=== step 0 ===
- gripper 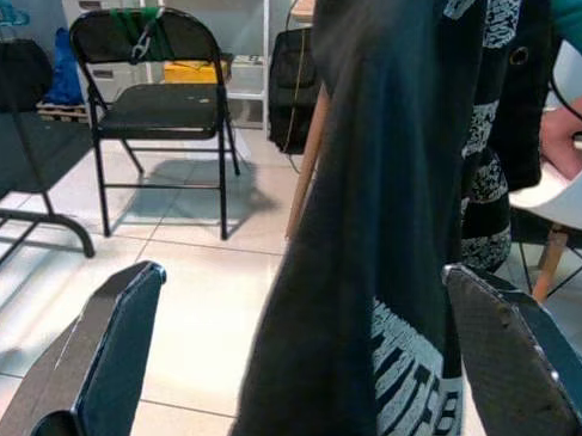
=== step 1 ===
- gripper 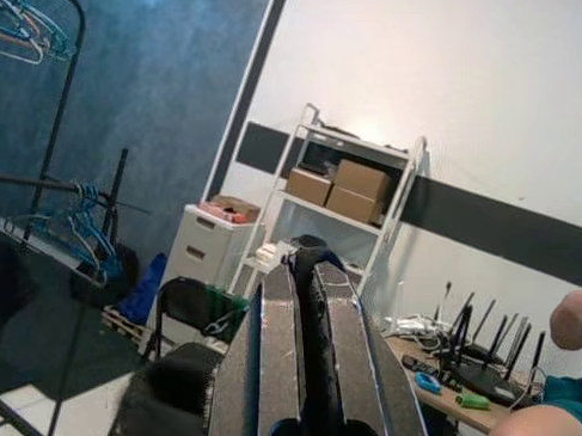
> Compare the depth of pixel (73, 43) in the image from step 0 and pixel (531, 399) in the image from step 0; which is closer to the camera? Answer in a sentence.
Comparing pixel (73, 43) in the image from step 0 with pixel (531, 399) in the image from step 0, the nearer to the camera is pixel (531, 399) in the image from step 0.
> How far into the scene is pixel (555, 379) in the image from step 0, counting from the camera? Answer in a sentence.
Pixel (555, 379) in the image from step 0 sits 75 mm from the camera.
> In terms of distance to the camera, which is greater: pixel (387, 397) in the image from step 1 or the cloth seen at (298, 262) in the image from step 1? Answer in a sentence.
Between pixel (387, 397) in the image from step 1 and the cloth seen at (298, 262) in the image from step 1, the object deeper in the scene is the cloth seen at (298, 262) in the image from step 1.
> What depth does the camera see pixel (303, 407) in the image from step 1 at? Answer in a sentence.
The z-distance from the camera to pixel (303, 407) in the image from step 1 is 78 mm.
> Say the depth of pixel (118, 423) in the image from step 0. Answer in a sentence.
Seen from the camera, pixel (118, 423) in the image from step 0 lies at a depth of 80 mm.
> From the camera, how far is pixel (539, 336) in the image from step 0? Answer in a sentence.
Along the camera's viewing axis, pixel (539, 336) in the image from step 0 is 81 mm out.
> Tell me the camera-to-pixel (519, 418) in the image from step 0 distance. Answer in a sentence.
The distance from the camera to pixel (519, 418) in the image from step 0 is 83 mm.
